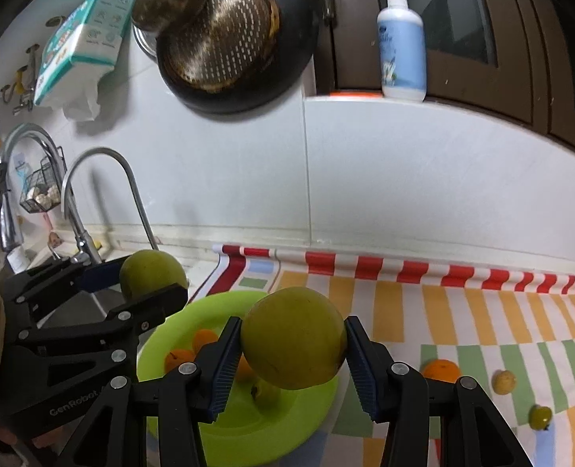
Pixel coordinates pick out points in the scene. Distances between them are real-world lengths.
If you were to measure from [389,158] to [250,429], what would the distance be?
1.078 ft

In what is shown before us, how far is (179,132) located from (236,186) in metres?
0.13

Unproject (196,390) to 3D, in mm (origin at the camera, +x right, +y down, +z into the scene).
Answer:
(-29, 48, 61)

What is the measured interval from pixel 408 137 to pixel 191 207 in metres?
0.35

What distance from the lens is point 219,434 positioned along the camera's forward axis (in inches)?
6.13

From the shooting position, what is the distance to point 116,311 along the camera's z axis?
0.10 meters

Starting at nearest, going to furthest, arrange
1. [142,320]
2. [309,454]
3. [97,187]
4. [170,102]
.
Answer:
1. [142,320]
2. [309,454]
3. [170,102]
4. [97,187]

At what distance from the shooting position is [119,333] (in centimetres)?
8.7

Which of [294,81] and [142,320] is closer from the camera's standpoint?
[142,320]

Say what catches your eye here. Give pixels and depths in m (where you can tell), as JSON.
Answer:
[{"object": "small green fruit", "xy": [540, 417]}, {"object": "striped cloth", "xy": [448, 312], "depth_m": 0.261}, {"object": "curved faucet", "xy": [133, 183], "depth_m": 0.281}, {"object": "small yellow fruit", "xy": [504, 381]}]

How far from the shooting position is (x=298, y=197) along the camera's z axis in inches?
13.25

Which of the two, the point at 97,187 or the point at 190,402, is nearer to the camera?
the point at 190,402

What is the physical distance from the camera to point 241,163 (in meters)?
0.33

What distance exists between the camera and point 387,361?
7.1cm

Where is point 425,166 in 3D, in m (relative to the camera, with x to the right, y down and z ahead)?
(0.171, -0.087, 0.263)

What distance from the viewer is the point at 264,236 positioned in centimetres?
38.0

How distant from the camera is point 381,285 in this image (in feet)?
1.06

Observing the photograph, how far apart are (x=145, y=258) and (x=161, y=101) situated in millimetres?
303
